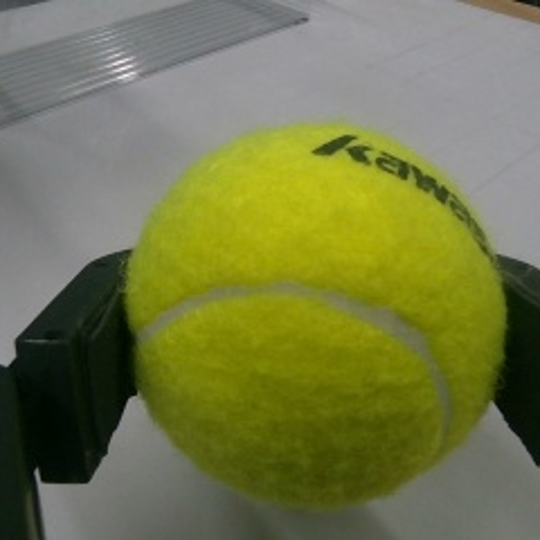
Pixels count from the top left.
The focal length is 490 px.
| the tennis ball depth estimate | 5.2cm. |
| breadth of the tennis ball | 4.7cm. |
